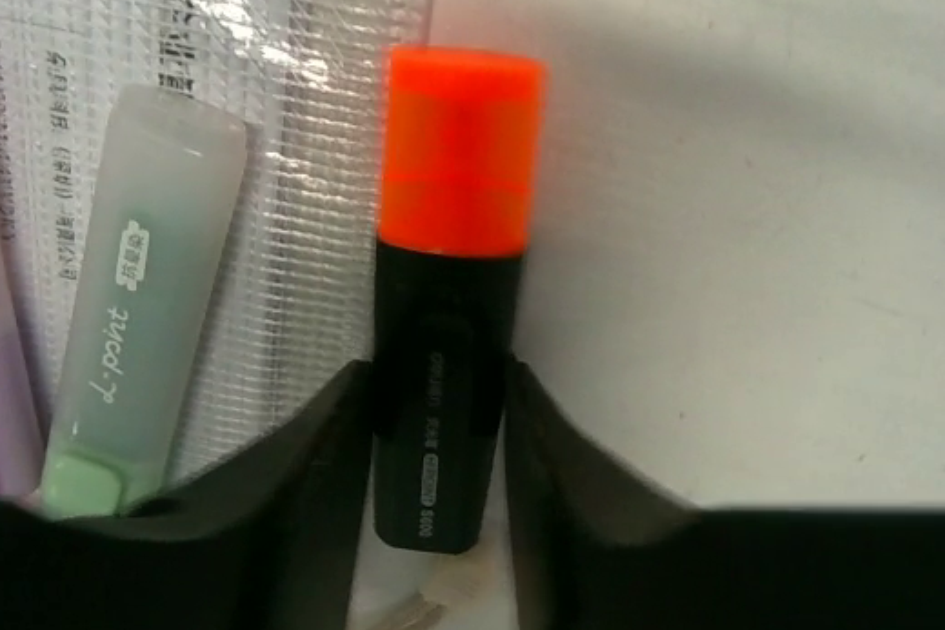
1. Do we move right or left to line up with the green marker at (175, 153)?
For the green marker at (175, 153), it's left.
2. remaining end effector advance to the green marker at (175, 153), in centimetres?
Approx. 1.3 cm.
